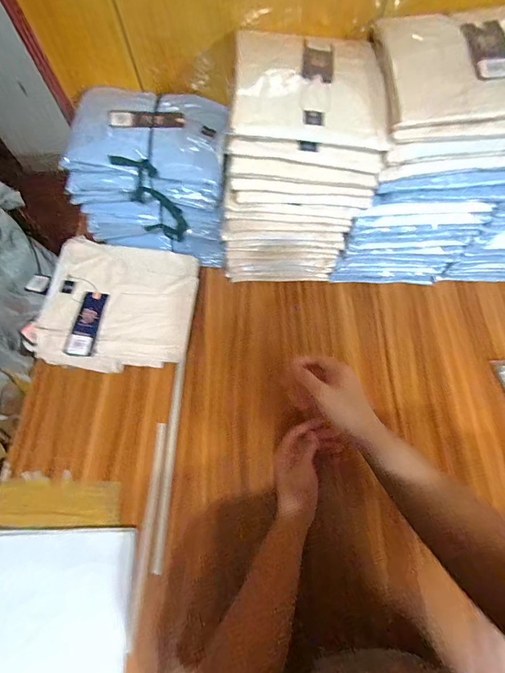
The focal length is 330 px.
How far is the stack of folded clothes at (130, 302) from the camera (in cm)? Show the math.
Edges: (35, 319), (192, 318)
Real size ~ 30.1 cm
Size in pixels = sqrt((192 - 35)**2 + (319 - 318)**2) = 157 px
Distance = focal length * real size / size in pixels = 330 * 30.1 / 157 = 63.3 cm
